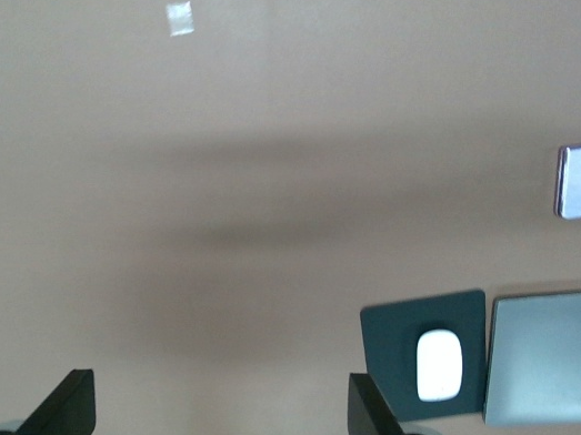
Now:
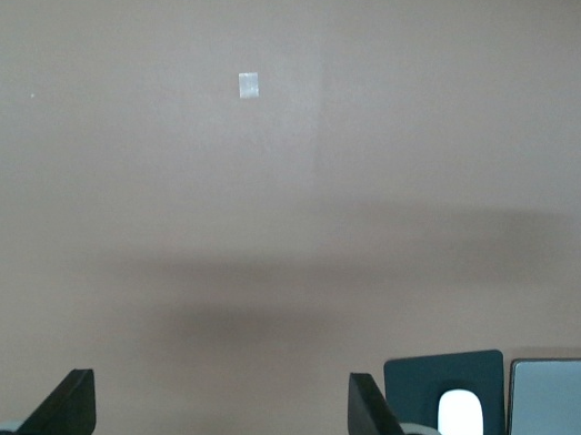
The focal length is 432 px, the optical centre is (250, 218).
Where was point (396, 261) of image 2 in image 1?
[367, 207]
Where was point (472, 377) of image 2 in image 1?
[452, 317]
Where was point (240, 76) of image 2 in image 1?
[169, 7]
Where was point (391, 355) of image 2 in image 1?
[367, 302]
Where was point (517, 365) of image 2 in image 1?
[499, 303]
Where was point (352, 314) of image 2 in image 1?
[323, 265]
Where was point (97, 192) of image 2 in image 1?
[30, 160]
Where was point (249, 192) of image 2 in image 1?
[197, 146]
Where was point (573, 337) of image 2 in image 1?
[561, 271]
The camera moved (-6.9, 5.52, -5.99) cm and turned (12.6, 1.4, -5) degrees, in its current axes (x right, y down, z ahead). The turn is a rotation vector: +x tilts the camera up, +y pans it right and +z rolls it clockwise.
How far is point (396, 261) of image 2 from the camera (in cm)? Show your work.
Match in image 1: (367, 207)
Lens distortion: small
With the camera's turn undone = (367, 207) rotated by (-12.6, -1.4, 5) degrees = (354, 313)
Parallax in y = 313 - 261 = 52 px
Pixels from centre = 313 - 218 = 95 px
Depth = (focal length × move down - pixels from centre × move ahead) / parallax = (432 × 5.52 - 95 × (-5.99)) / 52 = (2384.64 - (-569.05)) / 52 = 2953.69 / 52 = 56.8 cm
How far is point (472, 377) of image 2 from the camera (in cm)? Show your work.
Match in image 1: (452, 317)
Lens distortion: small
With the camera's turn undone = (452, 317) rotated by (-12.6, -1.4, 5) degrees = (441, 441)
Parallax in y = 441 - 377 = 64 px
Pixels from centre = 441 - 218 = 223 px
Depth = (focal length × move down - pixels from centre × move ahead) / parallax = (432 × 5.52 - 223 × (-5.99)) / 64 = (2384.64 - (-1335.77)) / 64 = 3720.41 / 64 = 58.1 cm
